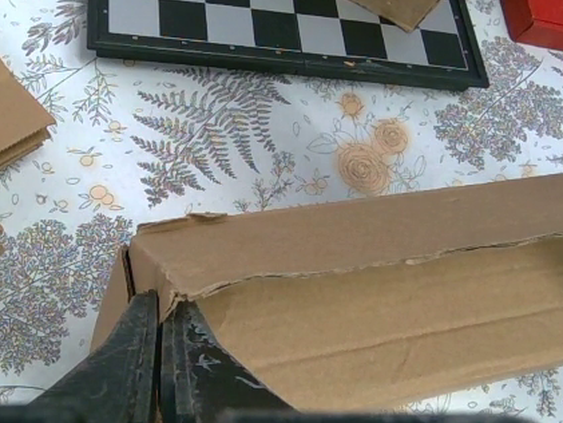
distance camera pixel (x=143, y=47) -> Roughly 39.2 cm
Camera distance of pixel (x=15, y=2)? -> Roughly 39.4 cm
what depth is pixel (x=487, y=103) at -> Roughly 51.7 cm
